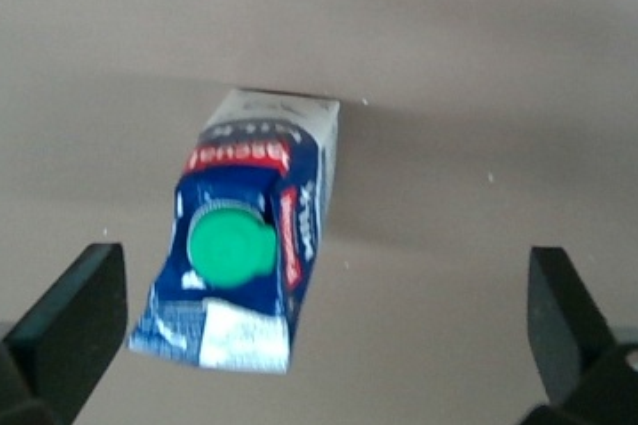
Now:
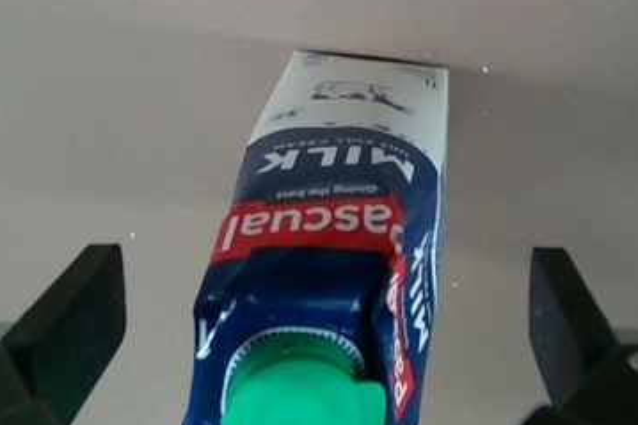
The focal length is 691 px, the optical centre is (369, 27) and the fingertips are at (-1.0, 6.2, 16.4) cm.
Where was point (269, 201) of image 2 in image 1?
[215, 146]
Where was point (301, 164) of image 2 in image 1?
[234, 133]
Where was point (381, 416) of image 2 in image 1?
[273, 248]
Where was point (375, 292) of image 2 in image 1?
[272, 186]
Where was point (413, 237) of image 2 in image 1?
[299, 176]
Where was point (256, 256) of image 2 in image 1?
[208, 170]
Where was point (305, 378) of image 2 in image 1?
[233, 224]
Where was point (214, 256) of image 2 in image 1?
[184, 172]
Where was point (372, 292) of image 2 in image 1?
[270, 185]
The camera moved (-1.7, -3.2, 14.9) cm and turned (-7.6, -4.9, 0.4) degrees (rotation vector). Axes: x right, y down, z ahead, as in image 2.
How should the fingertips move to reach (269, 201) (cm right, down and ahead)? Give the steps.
Same point in image 1: (215, 146)
Lens distortion: small
With the camera's turn undone = (215, 146) rotated by (7.6, 4.9, -0.4) degrees = (278, 53)
Parallax in y = 53 − 201 = -148 px
Pixels from centre = 53 − 27 = 26 px
Depth = (focal length × move down − pixels from centre × move ahead) / parallax = (691 × (-3.2) − 26 × 14.9) / (-148) = (-2211.2 − 387.4) / (-148) = -2598.6 / (-148) = 17.6 cm
Right of the camera = (x − centre x) × depth / focal length = (269 − 369) × 17.6 / 691 = -2.5 cm
Down from the camera = (y − centre y) × depth / focal length = (201 − 27) × 17.6 / 691 = 4.4 cm
From the fingertips = (right, down, depth) − fingertips = (-2.5, 4.4, 17.6) − (-1.0, 6.2, 16.4) = (-1.5, -1.8, 1.2) cm
Is that point where the fingertips would close? maybe
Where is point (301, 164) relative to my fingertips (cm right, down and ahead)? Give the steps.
Same point in image 1: (234, 133)
Lens distortion: small
With the camera's turn undone = (234, 133) rotated by (7.6, 4.9, -0.4) degrees = (296, 40)
Parallax in y = 40 − 164 = -124 px
Pixels from centre = 40 − 27 = 13 px
Depth = (focal length × move down − pixels from centre × move ahead) / parallax = (691 × (-3.2) − 13 × 14.9) / (-124) = (-2211.2 − 193.7) / (-124) = -2404.9 / (-124) = 19.4 cm
Right of the camera = (x − centre x) × depth / focal length = (301 − 369) × 19.4 / 691 = -1.9 cm
Down from the camera = (y − centre y) × depth / focal length = (164 − 27) × 19.4 / 691 = 3.8 cm
From the fingertips = (right, down, depth) − fingertips = (-1.9, 3.8, 19.4) − (-1.0, 6.2, 16.4) = (-0.9, -2.4, 3.0) cm
Is that point where the fingertips would close? no
